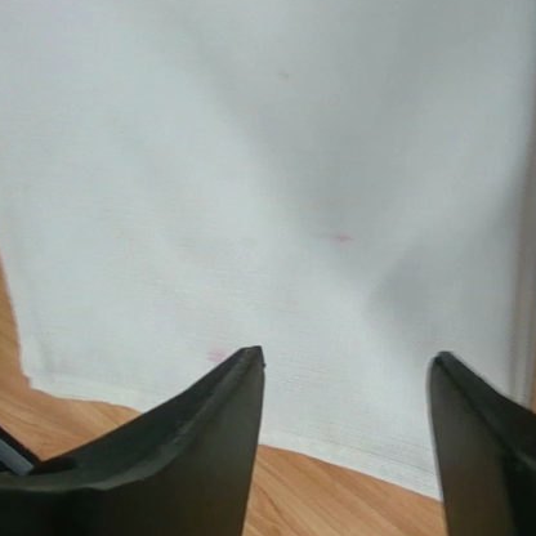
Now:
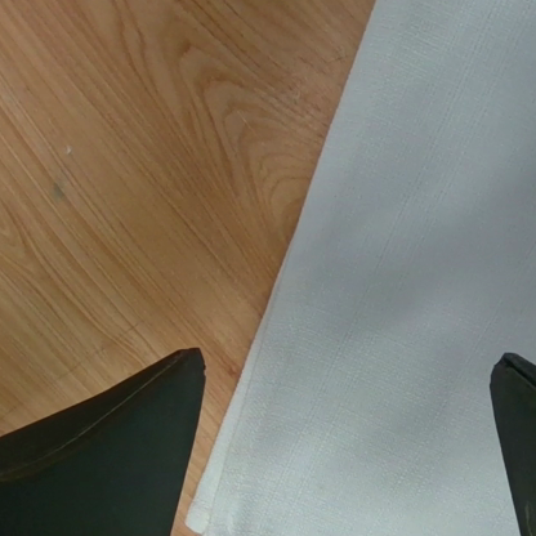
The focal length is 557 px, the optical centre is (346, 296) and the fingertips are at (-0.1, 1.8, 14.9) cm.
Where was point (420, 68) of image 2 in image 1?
out of view
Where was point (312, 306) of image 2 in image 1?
[9, 178]
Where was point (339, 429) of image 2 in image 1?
[74, 267]
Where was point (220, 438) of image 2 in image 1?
[7, 294]
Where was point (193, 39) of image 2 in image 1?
out of view
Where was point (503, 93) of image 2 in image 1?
out of view
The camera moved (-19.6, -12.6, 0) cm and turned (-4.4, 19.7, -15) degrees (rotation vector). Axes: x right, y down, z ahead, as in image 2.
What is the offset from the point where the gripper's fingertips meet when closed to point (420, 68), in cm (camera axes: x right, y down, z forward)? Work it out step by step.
Same point in image 1: out of view, so can't triangulate
Estimated depth ≈ 15.2 cm
Right of the camera = (x - centre x) * depth / focal length = (420 - 346) * 15.2 / 557 = 2.0 cm
Down from the camera = (y - centre y) * depth / focal length = (68 - 296) * 15.2 / 557 = -6.2 cm
Offset = (right, down, depth) - fingertips = (2.0, -6.2, 15.2) - (-0.1, 1.8, 14.9) = (2.1, -8.0, 0.3) cm
Between the fingers? no
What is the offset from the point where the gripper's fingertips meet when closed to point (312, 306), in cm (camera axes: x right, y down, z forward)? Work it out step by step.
Same point in image 1: (9, 178)
Lens distortion: small
Corrected for the turn = (9, 178) rotated by (4.4, -19.7, 15) degrees = (-281, -64)
Shift in x = -281 - 312 = -593 px
Pixels from centre = -281 - 346 = -627 px
Depth = (focal length * move right - pixels from centre * move ahead) / shift = (557 * (-19.6) - (-627) * 0) / (-593) = (-10917.2 - 0) / (-593) = -10917.2 / (-593) = 18.4 cm
Right of the camera = (x - centre x) * depth / focal length = (312 - 346) * 18.4 / 557 = -1.1 cm
Down from the camera = (y - centre y) * depth / focal length = (306 - 296) * 18.4 / 557 = 0.3 cm
Offset = (right, down, depth) - fingertips = (-1.1, 0.3, 18.4) - (-0.1, 1.8, 14.9) = (-1.0, -1.5, 3.5) cm
Between the fingers? no
